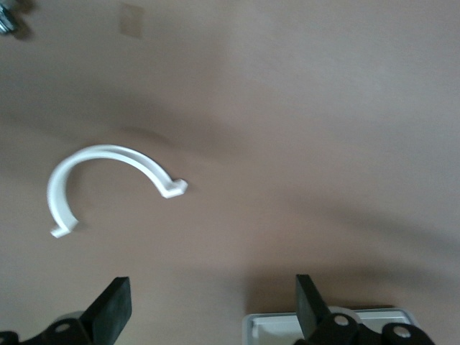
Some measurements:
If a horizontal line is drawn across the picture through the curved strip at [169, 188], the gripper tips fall below it.
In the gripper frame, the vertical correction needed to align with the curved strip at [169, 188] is 0.028m up.
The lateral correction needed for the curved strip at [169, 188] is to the left.
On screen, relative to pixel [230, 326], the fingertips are higher.
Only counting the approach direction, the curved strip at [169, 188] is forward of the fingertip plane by 0.196m.
